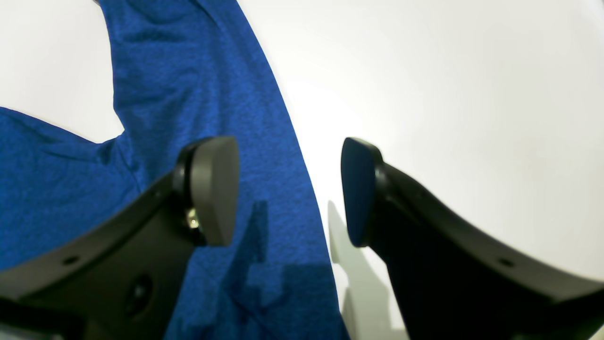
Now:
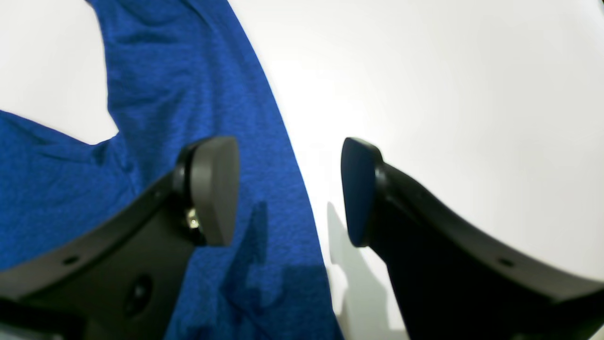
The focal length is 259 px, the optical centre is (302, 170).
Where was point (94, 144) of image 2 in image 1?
[100, 143]
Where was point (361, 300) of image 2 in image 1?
[368, 301]
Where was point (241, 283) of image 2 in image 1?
[247, 283]
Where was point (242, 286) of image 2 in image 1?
[245, 286]
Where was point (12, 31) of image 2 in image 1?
[18, 29]
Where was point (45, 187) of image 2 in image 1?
[50, 185]
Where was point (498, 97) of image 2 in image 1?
[507, 97]
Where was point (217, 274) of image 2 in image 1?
[223, 274]
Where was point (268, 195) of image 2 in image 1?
[274, 195]
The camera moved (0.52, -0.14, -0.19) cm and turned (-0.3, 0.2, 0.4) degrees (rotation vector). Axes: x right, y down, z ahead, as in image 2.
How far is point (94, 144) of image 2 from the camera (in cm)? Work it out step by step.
Match in image 1: (100, 143)
Lens distortion: small
Without the rotation = (100, 143) rotated by (0.3, -0.2, -0.4) degrees = (98, 143)
Shift in x = 98 - 94 = 4 px, too small to triangulate
Depth ≈ 24.9 cm
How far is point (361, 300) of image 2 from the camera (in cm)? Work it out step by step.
Match in image 1: (368, 301)
Lens distortion: small
Without the rotation = (368, 301) rotated by (0.3, -0.2, -0.4) degrees = (368, 299)
Shift in x = 368 - 361 = 7 px, too small to triangulate
Depth ≈ 22.3 cm
